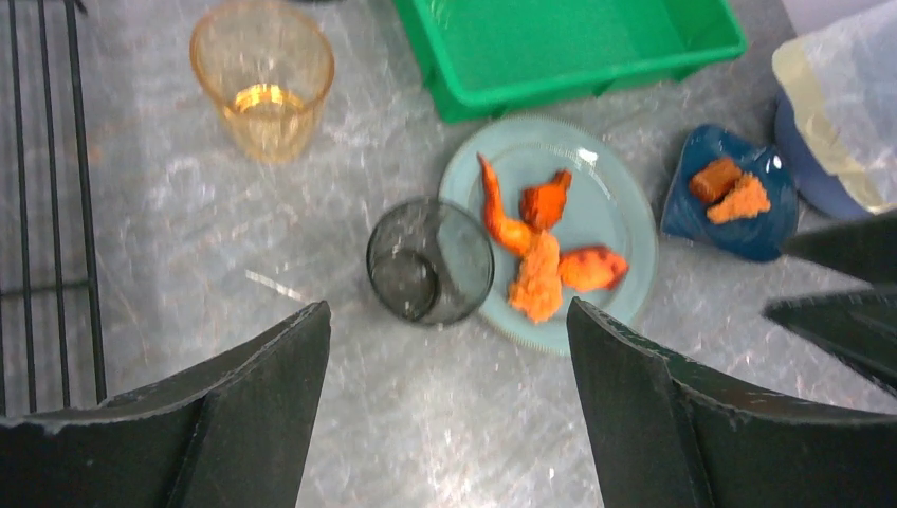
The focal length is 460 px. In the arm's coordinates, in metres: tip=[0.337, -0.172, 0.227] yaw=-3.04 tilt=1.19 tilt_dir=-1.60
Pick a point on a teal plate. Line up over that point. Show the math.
Teal plate: at (531, 145)
Going straight down, the gripper lands at: (362, 359)
Error right in the image ≈ 0.142 m
Error up in the image ≈ 0.198 m
Image right, in the arm's axes = (cos(yaw), sin(yaw)) = (cos(-3.04), sin(-3.04)) = (-0.995, -0.101)
Image up, in the arm's axes = (-sin(yaw), cos(yaw)) = (0.101, -0.995)
Move = error right × image right + error up × image up = 0.142 × (-0.995, -0.101) + 0.198 × (0.101, -0.995) = (-0.121, -0.211) m
New position = tip + move = (0.337, -0.172) + (-0.121, -0.211) = (0.216, -0.383) m
Distance to move = √((-0.121)² + (-0.211)²) = 0.243 m
Lined up before moving (within 0.02 m)? 0.243 ≥ 0.02, so no
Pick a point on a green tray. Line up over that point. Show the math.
Green tray: at (512, 55)
Going straight down, the gripper lands at: (362, 359)
Error right in the image ≈ 0.130 m
Error up in the image ≈ 0.303 m
Image right, in the arm's axes = (cos(yaw), sin(yaw)) = (cos(-3.04), sin(-3.04)) = (-0.995, -0.101)
Image up, in the arm's axes = (-sin(yaw), cos(yaw)) = (0.101, -0.995)
Move = error right × image right + error up × image up = 0.130 × (-0.995, -0.101) + 0.303 × (0.101, -0.995) = (-0.099, -0.315) m
New position = tip + move = (0.337, -0.172) + (-0.099, -0.315) = (0.238, -0.487) m
Distance to move = √((-0.099)² + (-0.315)²) = 0.330 m
Lined up before moving (within 0.02 m)? 0.330 ≥ 0.02, so no
